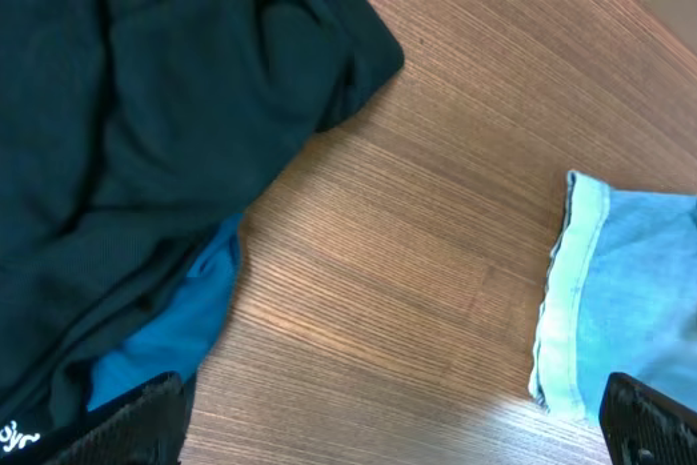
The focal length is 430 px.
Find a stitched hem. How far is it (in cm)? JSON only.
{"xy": [552, 387], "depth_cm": 33.3}
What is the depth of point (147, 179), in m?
0.187
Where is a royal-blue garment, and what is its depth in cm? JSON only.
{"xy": [171, 345], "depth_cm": 21.7}
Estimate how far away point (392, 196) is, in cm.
29.6
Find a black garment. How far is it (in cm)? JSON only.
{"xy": [152, 101], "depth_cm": 18.3}
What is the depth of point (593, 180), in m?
0.346
